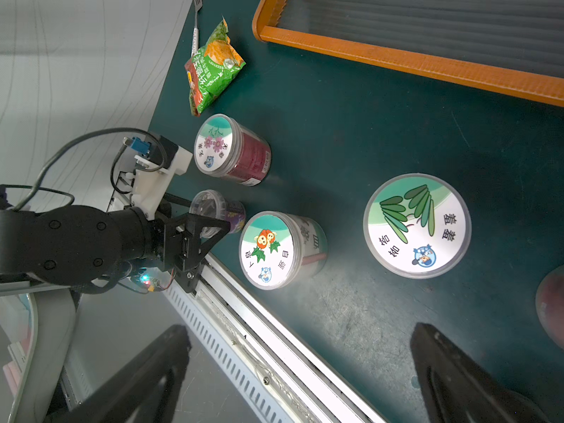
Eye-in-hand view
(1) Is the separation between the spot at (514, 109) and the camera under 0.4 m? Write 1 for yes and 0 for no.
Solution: 1
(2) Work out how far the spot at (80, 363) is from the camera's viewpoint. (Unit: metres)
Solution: ~0.665 m.
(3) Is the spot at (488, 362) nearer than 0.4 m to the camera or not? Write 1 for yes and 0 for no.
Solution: 1
